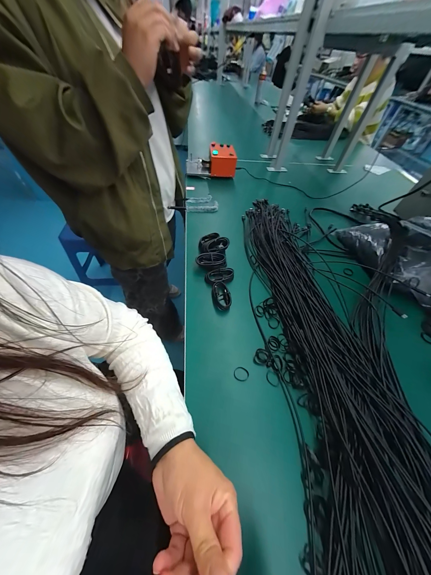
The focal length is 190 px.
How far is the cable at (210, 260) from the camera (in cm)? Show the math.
Edges: (195, 262), (226, 259)
True size ≈ 8.2 cm
Apparent size = √((226 - 195)² + (262 - 259)²) = 31 px
Depth = focal length · true size / apparent size = 190 · 8.2 / 31 = 50.3 cm
